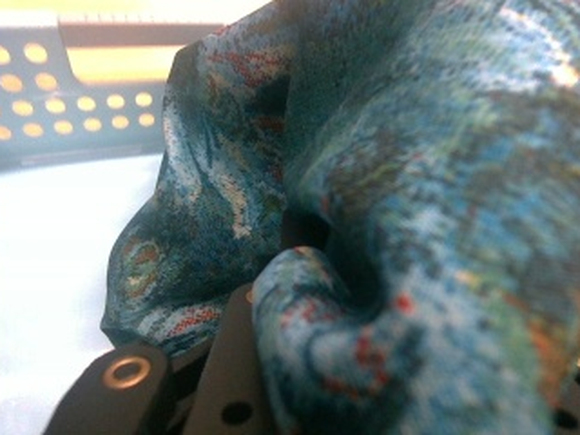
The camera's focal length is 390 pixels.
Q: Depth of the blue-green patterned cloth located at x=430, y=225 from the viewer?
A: 0.052 metres
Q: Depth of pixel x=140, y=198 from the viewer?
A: 0.238 metres
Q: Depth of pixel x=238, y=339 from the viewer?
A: 0.077 metres
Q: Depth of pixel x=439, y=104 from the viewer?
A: 0.059 metres
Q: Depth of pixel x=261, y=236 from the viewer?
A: 0.129 metres
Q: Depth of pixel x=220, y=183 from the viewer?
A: 0.130 metres
